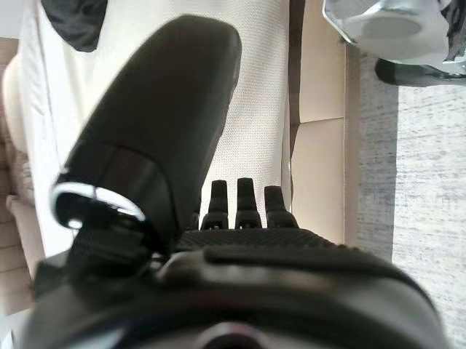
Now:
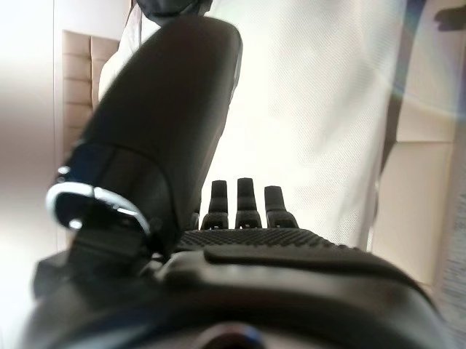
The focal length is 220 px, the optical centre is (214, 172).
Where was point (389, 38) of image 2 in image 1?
[275, 21]
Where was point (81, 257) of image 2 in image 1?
on the gripper
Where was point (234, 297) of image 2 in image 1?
on the gripper
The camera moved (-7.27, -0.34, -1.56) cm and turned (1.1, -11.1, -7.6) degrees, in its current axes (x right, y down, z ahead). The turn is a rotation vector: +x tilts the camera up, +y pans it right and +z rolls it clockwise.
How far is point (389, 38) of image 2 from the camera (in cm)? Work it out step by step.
Match in image 1: (275, 21)
Lens distortion: small
With the camera's turn undone = (275, 21) rotated by (-1.1, 11.1, 7.6) degrees = (344, 27)
Shift in x = 344 - 389 = -45 px
Pixels from centre = 344 - 214 = 130 px
Depth = (focal length · move right - pixels from centre · move ahead) / shift = (220 · (-7.27) - 130 · (-1.56)) / (-45) = (-1599.4 - (-202.8)) / (-45) = -1396.6 / (-45) = 31.0 cm
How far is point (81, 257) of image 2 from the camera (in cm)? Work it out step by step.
Match in image 1: it moves with the camera, so can't triangulate
Depth ≈ 5.3 cm
